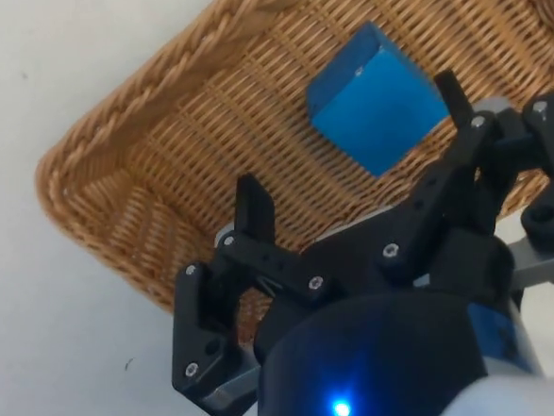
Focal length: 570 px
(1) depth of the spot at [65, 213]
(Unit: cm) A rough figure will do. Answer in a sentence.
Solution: The spot at [65, 213] lies at roughly 31 cm from the camera.
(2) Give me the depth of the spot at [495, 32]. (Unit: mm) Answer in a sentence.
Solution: Relative to the camera, the spot at [495, 32] sits at a depth of 318 mm.
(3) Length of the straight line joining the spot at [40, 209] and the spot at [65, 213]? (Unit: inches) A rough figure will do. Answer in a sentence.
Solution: The distance separating the spot at [40, 209] and the spot at [65, 213] is roughly 3 in.
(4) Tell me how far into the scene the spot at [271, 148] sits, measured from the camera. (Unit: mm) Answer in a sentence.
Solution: The distance from the camera to the spot at [271, 148] is 351 mm.
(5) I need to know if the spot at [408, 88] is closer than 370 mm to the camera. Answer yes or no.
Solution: yes
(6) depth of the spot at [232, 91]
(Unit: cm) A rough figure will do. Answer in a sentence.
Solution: Along the camera's viewing axis, the spot at [232, 91] is 33 cm out.
